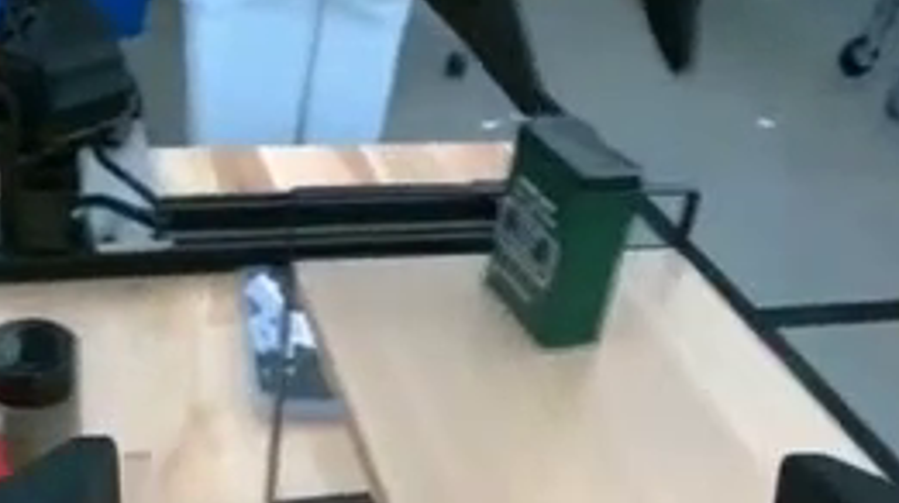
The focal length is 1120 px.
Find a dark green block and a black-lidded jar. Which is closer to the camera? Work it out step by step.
Dark green block: at (576, 180), depth ≈ 43.3 cm
Black-lidded jar: at (25, 349), depth ≈ 49.8 cm
Comparison: 43.3 < 49.8
Closer: dark green block
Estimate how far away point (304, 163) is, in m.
0.901
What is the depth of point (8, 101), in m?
0.644
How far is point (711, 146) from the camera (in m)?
2.840
